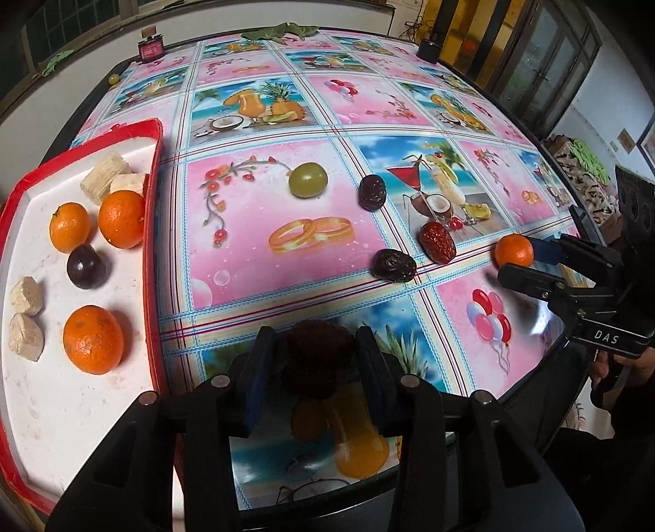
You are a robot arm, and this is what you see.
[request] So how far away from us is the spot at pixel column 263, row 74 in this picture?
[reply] 264 mm.
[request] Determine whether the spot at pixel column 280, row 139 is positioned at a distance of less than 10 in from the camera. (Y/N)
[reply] Y.
